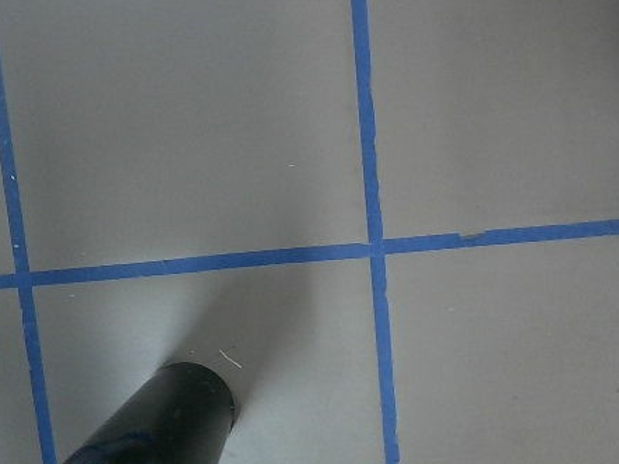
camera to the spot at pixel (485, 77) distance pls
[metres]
0.414 metres
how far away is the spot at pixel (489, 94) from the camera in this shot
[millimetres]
415 millimetres
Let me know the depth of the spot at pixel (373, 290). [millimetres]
429 millimetres
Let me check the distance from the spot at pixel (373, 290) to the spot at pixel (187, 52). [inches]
7.7 inches
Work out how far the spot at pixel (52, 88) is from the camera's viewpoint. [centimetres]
42.8 centimetres
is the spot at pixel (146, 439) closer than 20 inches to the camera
yes
